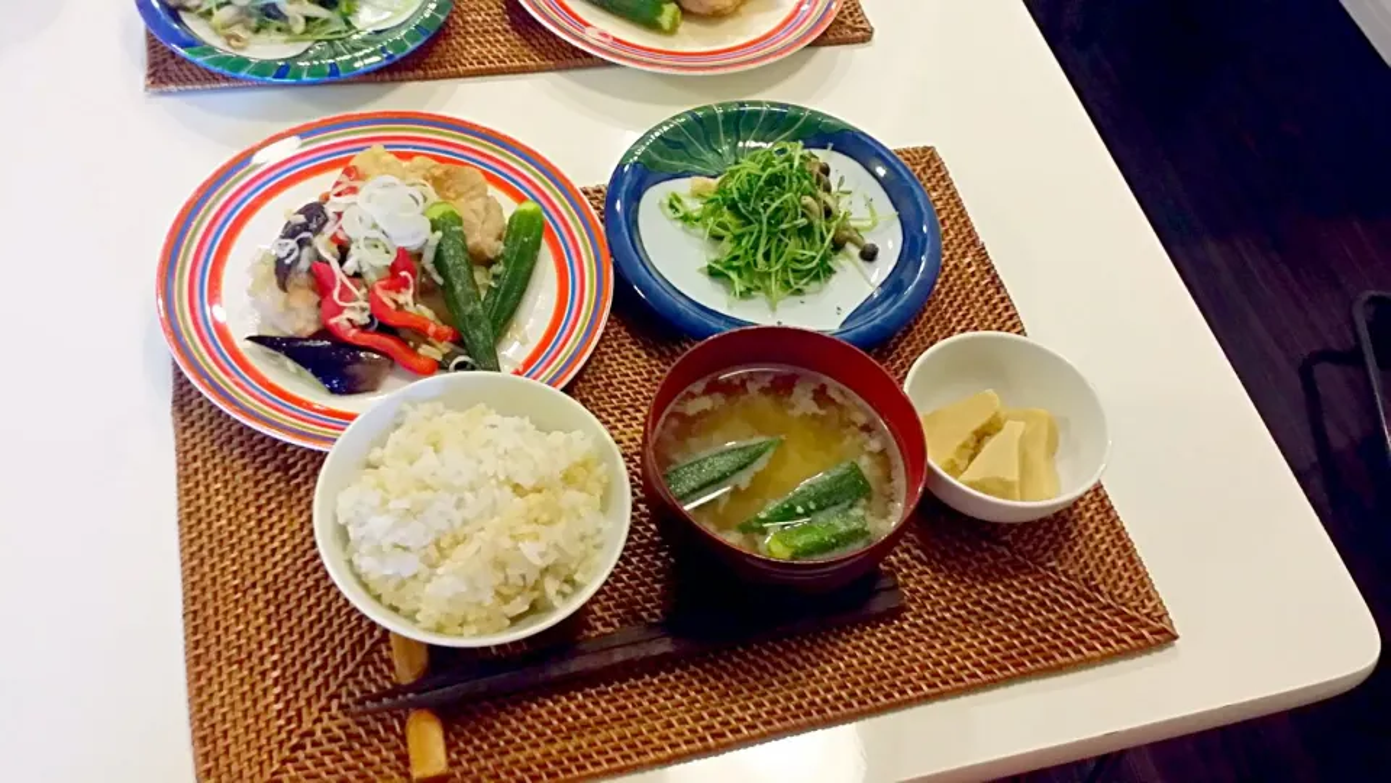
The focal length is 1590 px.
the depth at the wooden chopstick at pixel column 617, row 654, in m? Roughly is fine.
0.64
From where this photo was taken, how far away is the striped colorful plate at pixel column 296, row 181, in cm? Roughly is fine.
75
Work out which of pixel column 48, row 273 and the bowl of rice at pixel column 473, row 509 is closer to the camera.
bowl of rice at pixel column 473, row 509
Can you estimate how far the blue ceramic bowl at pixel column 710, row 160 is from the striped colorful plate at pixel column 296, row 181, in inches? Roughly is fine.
8
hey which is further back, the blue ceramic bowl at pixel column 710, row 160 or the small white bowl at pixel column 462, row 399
blue ceramic bowl
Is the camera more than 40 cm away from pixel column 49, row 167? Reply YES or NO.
YES
